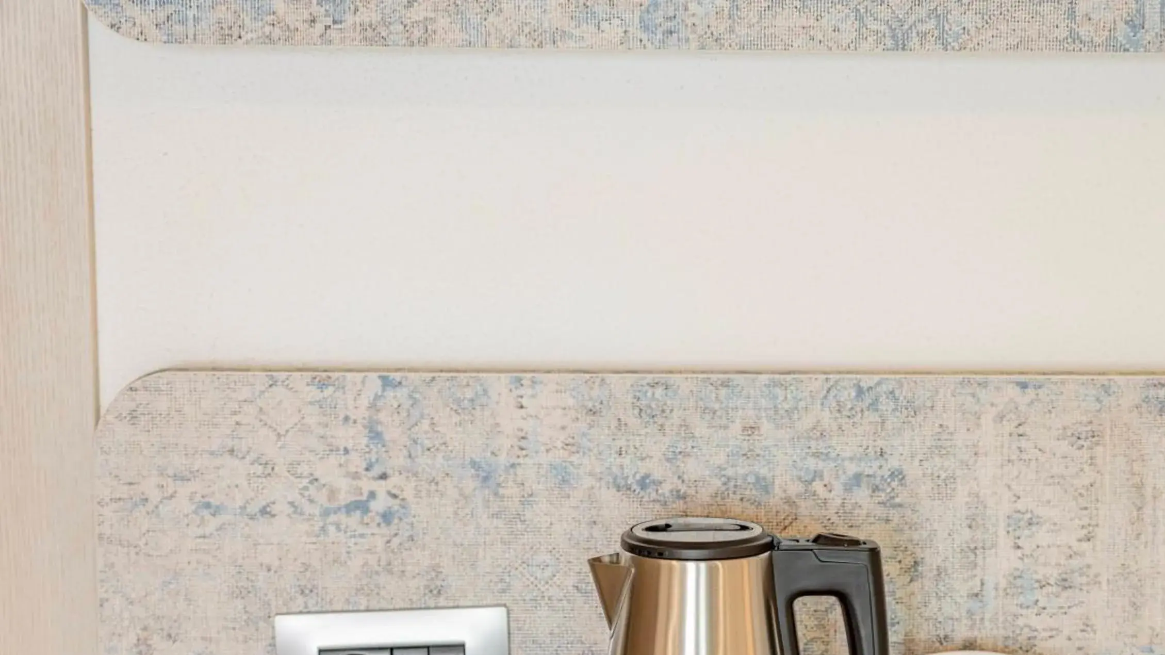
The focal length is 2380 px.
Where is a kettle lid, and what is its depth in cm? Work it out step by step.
Location: (696, 538)
Edges: (624, 538), (772, 538)
Apparent size = 772 - 624 = 148 px
Actual size ~ 7.7 cm
Depth = focal length * actual size / apparent size = 2380 * 7.7 / 148 = 123.8 cm
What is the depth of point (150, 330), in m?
1.349
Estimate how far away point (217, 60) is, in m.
1.331
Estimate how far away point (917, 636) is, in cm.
137.6
